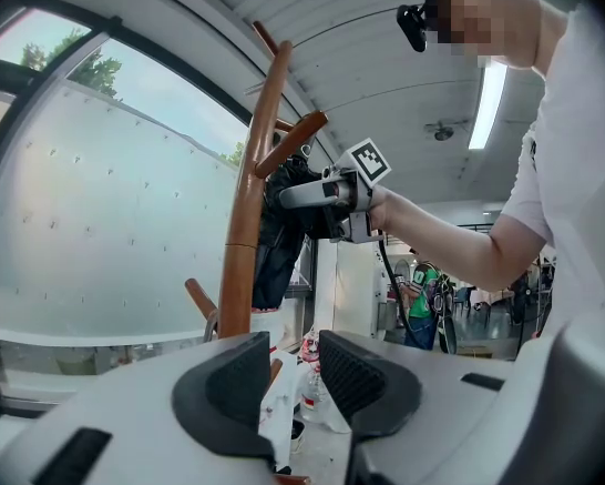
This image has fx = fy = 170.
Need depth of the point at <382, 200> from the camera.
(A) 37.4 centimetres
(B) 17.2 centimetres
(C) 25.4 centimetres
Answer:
C
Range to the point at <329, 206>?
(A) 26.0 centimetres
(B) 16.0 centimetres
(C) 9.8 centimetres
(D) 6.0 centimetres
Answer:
A
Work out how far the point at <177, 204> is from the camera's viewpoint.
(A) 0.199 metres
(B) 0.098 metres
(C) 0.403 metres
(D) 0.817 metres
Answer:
D
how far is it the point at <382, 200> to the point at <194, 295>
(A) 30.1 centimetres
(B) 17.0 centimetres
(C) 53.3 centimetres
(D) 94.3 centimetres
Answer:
A
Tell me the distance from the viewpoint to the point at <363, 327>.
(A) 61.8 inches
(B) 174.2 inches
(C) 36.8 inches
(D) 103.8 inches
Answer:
A
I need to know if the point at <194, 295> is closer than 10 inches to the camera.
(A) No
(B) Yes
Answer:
B
